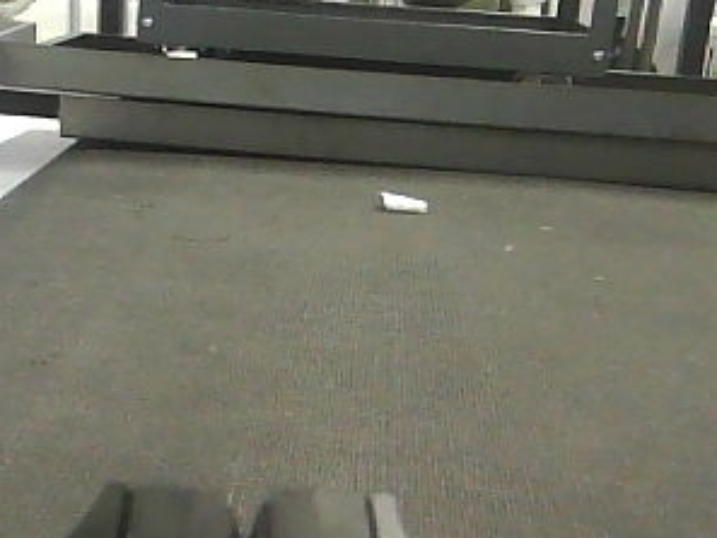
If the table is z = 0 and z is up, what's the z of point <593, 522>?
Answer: 0.0 centimetres.
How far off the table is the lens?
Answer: 21.4 centimetres.
